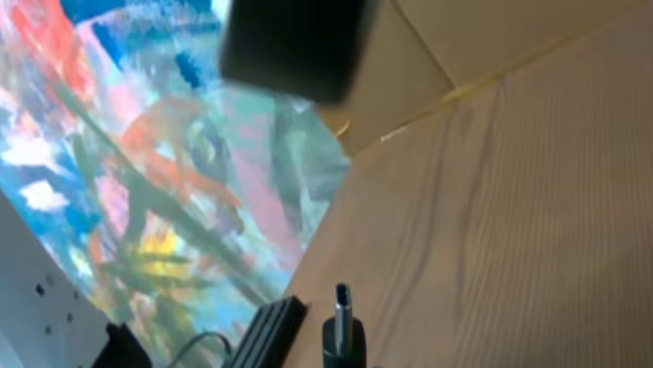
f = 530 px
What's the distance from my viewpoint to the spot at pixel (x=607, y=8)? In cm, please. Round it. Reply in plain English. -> Measured from the camera, the spot at pixel (x=607, y=8) is 64 cm away.
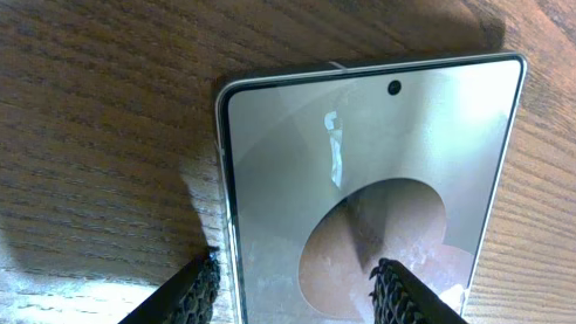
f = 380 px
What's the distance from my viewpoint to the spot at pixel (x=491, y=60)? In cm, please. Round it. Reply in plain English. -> Measured from the camera, the spot at pixel (x=491, y=60) is 9 cm away.
